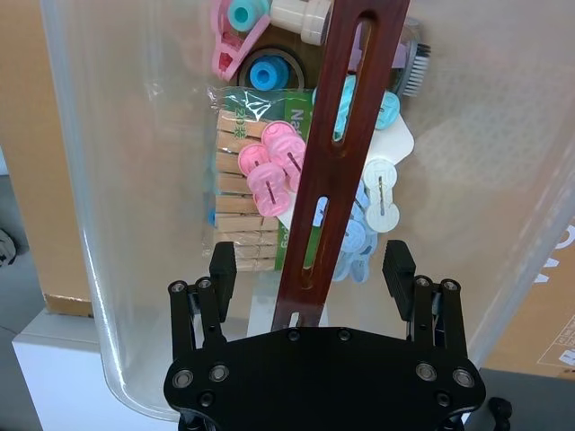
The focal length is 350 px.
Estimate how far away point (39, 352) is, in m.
0.381
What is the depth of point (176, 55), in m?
0.232
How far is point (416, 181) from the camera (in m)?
0.284
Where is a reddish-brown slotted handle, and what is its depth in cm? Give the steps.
Location: (348, 135)
Edge pixels: (305, 155), (361, 170)
Span in the image = √((361 - 305)² + (170 - 155)²) = 58 px
True span ≈ 1.7 cm
Depth = focal length · true span / span in the image = 350 · 1.7 / 58 = 10.3 cm
